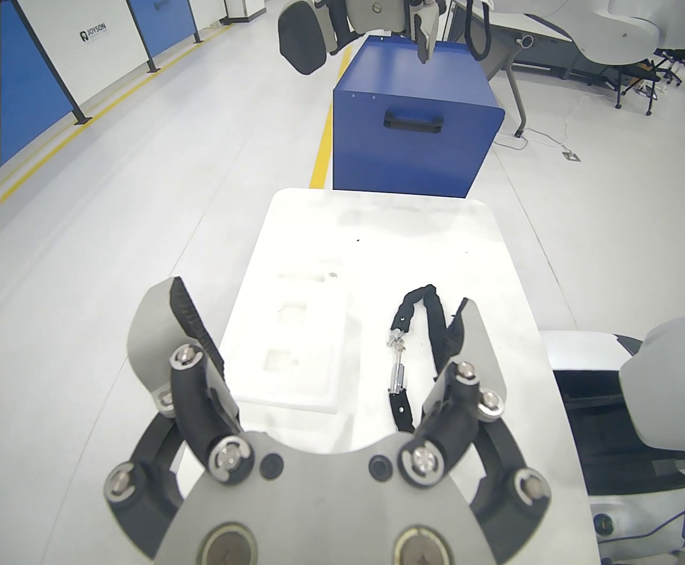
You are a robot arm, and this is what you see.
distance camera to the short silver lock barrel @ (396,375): 16.9 inches.
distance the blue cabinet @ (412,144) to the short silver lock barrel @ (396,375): 22.9 inches.
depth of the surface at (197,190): 66.7 inches.
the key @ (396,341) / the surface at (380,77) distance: 27.9 inches.
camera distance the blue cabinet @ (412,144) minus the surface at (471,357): 22.4 inches.
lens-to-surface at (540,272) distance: 52.3 inches.
